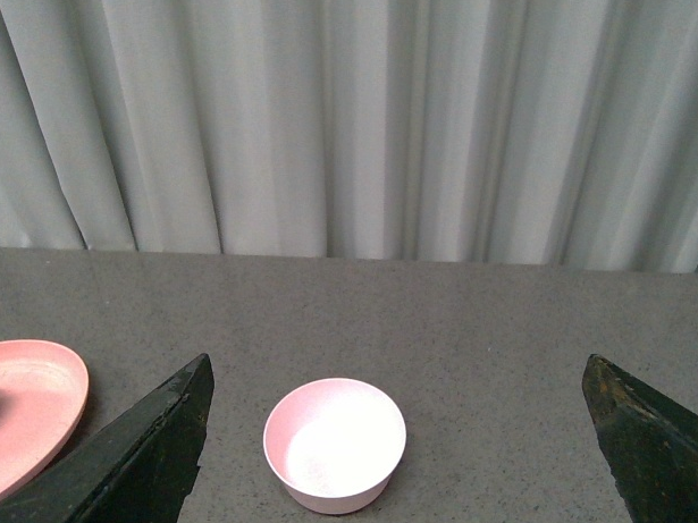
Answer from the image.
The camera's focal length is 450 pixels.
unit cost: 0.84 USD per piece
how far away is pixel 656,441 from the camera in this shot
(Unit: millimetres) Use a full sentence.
Pixel 656,441 has a depth from the camera of 78 mm.

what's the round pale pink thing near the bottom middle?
It's a small pink bowl.

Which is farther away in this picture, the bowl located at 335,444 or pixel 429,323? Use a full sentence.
Comparing the bowl located at 335,444 with pixel 429,323, the object at greater depth is pixel 429,323.

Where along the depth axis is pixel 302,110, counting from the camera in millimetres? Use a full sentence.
In camera coordinates, pixel 302,110 has a depth of 622 mm.

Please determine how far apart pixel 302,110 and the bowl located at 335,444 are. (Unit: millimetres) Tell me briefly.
Straight-line distance, pixel 302,110 to the bowl located at 335,444: 431 mm.

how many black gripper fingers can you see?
There are two black gripper fingers in view.

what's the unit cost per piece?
The unit cost is 0.84 USD per piece.

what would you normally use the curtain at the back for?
It's normally used to block light or give privacy.

